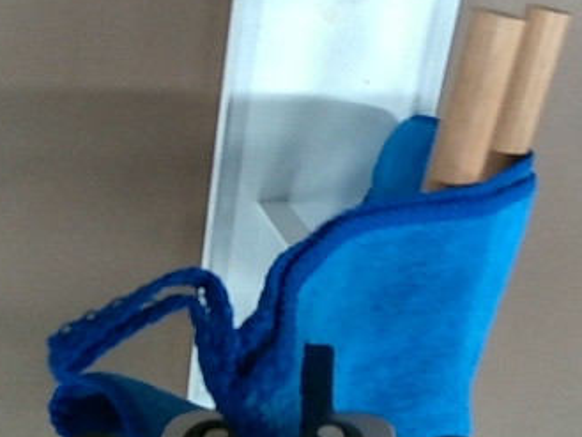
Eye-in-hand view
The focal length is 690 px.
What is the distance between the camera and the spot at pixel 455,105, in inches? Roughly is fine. 8 inches
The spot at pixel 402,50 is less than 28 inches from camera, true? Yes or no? Yes
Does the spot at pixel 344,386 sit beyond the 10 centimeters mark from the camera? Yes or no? Yes
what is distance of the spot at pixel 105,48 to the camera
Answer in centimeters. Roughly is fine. 28 centimeters
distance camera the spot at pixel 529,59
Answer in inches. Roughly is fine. 9 inches
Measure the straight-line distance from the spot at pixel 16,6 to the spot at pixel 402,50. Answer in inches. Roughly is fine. 7 inches
